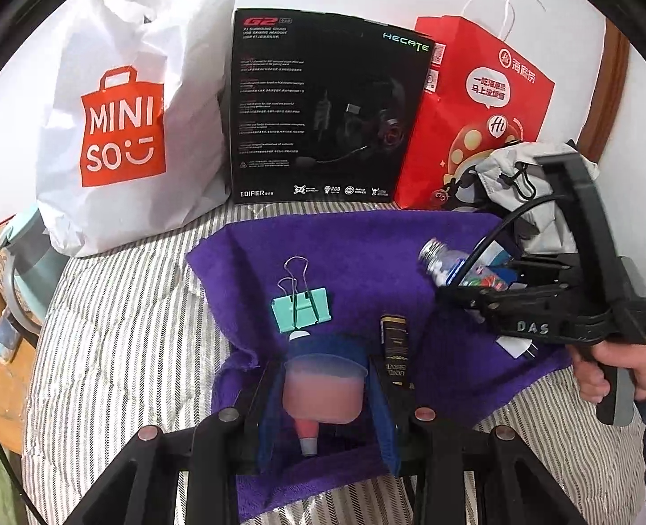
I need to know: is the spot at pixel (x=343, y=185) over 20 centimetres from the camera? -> Yes
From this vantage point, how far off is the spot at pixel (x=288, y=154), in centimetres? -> 29.2 centimetres
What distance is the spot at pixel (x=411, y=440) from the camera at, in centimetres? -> 6.5 centimetres
